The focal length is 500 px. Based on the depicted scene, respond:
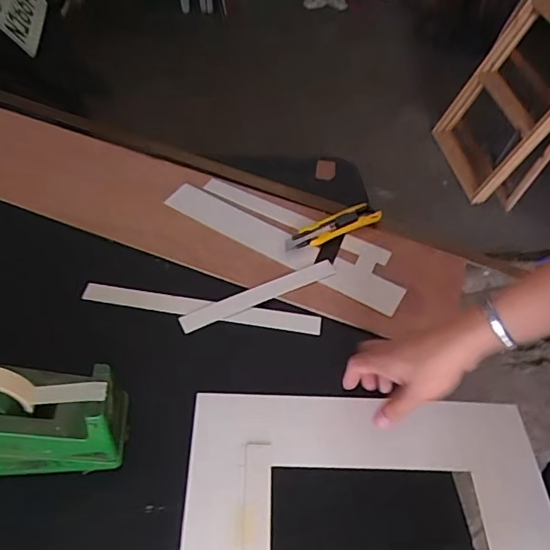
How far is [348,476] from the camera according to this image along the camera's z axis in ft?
1.669

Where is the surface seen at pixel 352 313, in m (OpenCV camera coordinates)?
(0.098, 0.049, 0.636)

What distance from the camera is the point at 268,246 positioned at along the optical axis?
0.692 metres

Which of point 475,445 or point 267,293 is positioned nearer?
point 475,445

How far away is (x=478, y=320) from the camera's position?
0.444 metres

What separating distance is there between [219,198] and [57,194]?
229mm

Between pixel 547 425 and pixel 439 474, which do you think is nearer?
pixel 439 474

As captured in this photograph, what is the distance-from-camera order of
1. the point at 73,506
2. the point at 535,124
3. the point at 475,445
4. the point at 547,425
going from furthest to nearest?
the point at 535,124, the point at 547,425, the point at 475,445, the point at 73,506

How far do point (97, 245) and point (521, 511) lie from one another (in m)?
0.600

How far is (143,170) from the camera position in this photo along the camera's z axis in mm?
772

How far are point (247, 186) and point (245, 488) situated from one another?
44.5 centimetres

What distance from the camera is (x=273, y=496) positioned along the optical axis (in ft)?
1.612

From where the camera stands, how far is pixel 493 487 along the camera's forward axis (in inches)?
20.41

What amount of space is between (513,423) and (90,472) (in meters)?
0.447

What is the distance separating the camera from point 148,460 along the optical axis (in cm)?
50.6

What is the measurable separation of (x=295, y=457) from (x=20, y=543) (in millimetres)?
262

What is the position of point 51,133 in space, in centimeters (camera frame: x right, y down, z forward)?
(-36.5, -23.1, 82.3)

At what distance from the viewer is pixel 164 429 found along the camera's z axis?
1.742 ft

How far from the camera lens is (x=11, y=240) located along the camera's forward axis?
734 millimetres

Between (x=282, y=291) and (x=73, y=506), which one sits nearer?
(x=73, y=506)

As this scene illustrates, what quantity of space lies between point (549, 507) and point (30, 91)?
4.973ft

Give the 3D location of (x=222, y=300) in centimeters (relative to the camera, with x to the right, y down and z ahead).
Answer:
(-6.7, 3.2, 63.9)

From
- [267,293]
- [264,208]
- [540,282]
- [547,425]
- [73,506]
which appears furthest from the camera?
[547,425]
